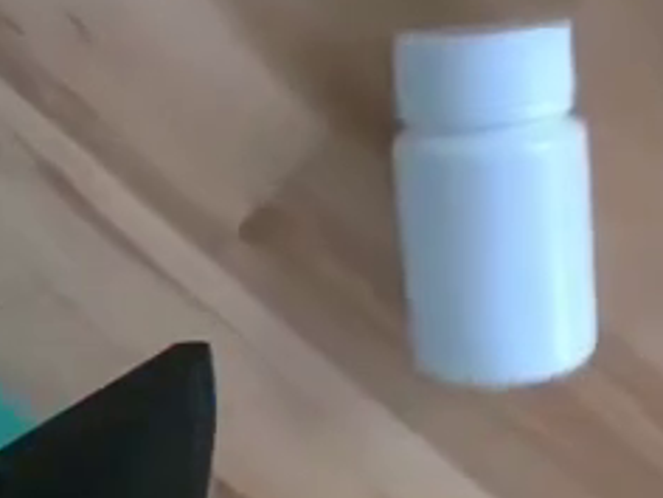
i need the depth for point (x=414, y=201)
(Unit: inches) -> 7.2 inches or so.
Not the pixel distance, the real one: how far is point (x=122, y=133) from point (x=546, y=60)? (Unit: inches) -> Close to 4.0 inches.
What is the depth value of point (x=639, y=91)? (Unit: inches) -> Roughly 7.9 inches.
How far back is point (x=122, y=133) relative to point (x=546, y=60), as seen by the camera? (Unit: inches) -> Close to 1.8 inches.
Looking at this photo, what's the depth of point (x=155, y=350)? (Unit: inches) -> Roughly 9.2 inches.
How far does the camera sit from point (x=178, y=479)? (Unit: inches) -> I'd estimate 3.7 inches.
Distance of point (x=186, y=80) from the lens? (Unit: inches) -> Depth: 8.3 inches.
